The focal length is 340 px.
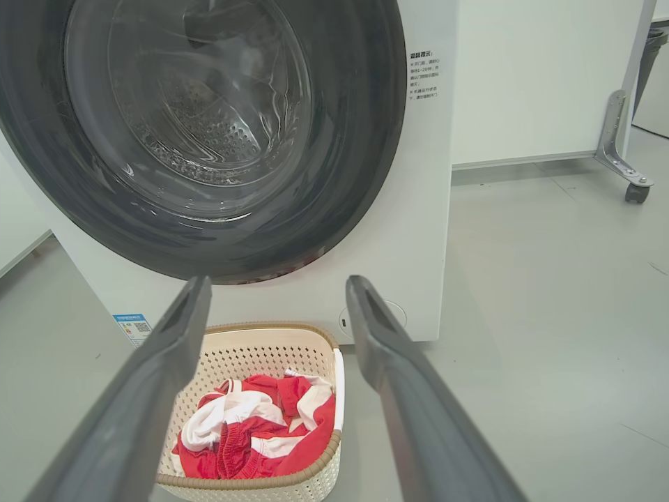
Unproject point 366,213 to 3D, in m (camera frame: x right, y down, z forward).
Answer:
(0.038, -0.045, 0.442)

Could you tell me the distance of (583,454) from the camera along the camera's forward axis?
17.23 inches

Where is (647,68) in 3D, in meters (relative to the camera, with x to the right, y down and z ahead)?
(0.897, -0.523, 1.090)

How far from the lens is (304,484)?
339 mm

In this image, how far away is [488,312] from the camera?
25.97 inches

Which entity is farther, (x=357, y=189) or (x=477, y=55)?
(x=477, y=55)

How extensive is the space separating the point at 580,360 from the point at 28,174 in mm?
862

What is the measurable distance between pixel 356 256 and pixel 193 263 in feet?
0.76

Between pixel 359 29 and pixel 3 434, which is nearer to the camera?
pixel 359 29

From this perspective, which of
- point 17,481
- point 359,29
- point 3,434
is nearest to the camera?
point 359,29

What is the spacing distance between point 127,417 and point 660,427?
635 mm

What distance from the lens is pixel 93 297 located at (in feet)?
3.02

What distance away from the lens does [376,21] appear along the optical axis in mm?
330

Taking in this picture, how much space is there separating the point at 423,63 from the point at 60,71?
0.41m

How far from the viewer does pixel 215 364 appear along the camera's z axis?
1.761ft

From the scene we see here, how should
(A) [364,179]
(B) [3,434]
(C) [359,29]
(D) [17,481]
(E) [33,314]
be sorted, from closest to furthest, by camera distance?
(C) [359,29]
(A) [364,179]
(D) [17,481]
(B) [3,434]
(E) [33,314]

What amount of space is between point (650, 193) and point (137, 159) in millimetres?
1150

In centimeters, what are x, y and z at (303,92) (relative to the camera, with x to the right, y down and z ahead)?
(-3.5, -17.3, 38.9)

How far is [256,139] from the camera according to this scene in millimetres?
455

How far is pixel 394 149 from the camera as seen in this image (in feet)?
1.30

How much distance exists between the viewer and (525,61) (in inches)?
35.67

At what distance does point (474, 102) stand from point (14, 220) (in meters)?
1.44

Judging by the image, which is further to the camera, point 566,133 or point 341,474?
point 566,133
